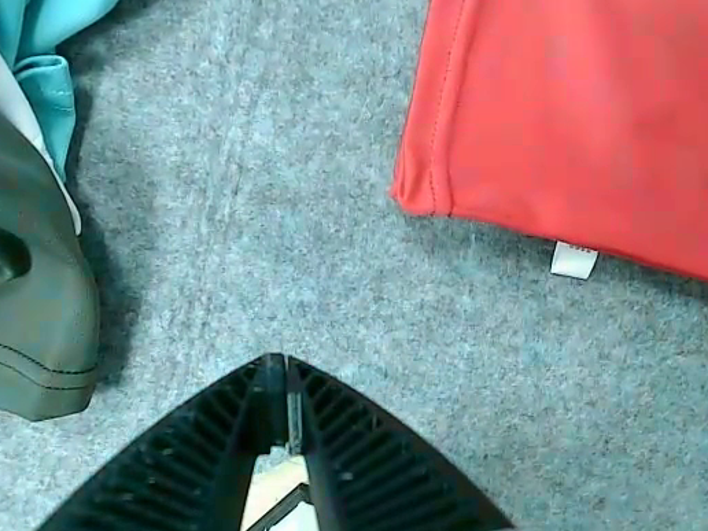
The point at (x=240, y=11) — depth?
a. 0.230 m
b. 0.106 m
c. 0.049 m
a
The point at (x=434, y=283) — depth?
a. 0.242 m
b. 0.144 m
a
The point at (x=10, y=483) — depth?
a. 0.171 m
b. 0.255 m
b
